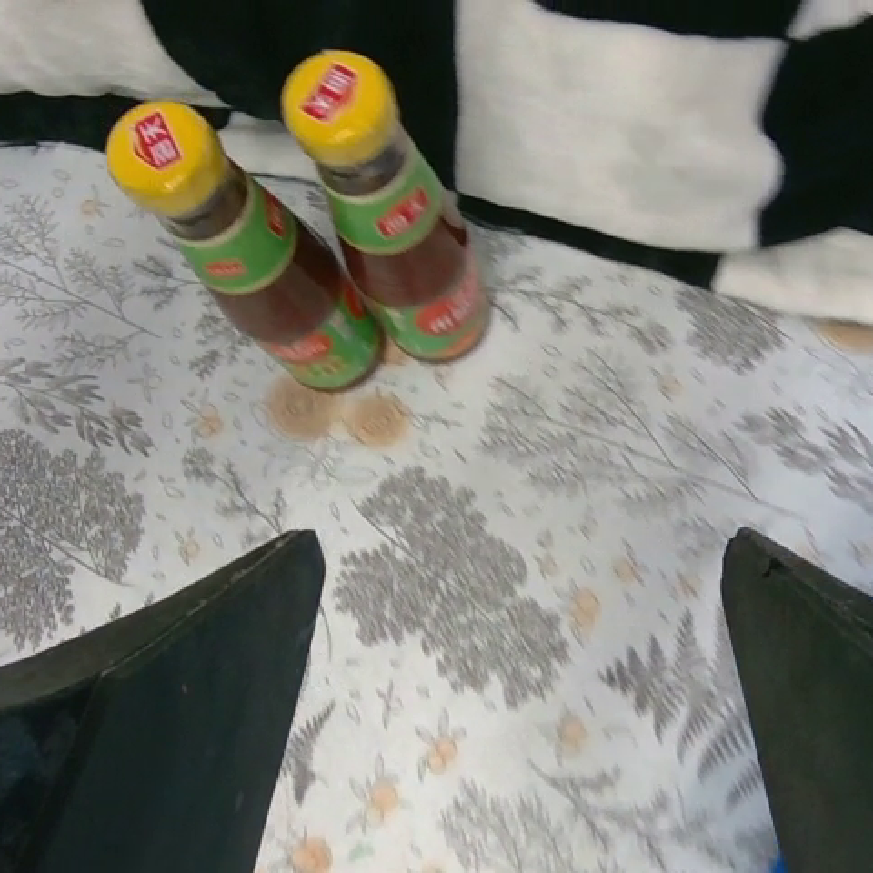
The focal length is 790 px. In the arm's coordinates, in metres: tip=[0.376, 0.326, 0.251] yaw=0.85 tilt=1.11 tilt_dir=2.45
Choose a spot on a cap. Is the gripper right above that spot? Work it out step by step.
Cap: pixel (341, 100)
Going straight down, the gripper lands at: (557, 596)
Error right in the picture ≈ -0.056 m
Error up in the picture ≈ 0.135 m
Picture right, in the arm's axes = (cos(yaw), sin(yaw)) = (cos(0.85), sin(0.85)) = (0.660, 0.751)
Picture up, in the arm's axes = (-sin(yaw), cos(yaw)) = (-0.751, 0.660)
Move = error right × picture right + error up × picture up = -0.056 × (0.660, 0.751) + 0.135 × (-0.751, 0.660) = (-0.138, 0.047) m
Goal = tip + move = (0.376, 0.326) + (-0.138, 0.047) = (0.238, 0.373) m
Distance to move = √((-0.138)² + 0.047²) = 0.146 m
Lined up (within 0.02 m)? 0.146 ≥ 0.02, so no
